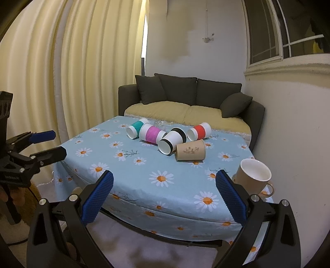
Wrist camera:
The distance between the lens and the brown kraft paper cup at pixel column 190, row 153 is 37.7 cm.
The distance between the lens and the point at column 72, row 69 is 70.3 cm.
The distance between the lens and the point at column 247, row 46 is 102.5 cm.
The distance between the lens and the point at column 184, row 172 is 35.2 cm.
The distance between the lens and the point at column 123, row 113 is 117.8 cm.
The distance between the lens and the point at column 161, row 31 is 133.2 cm.
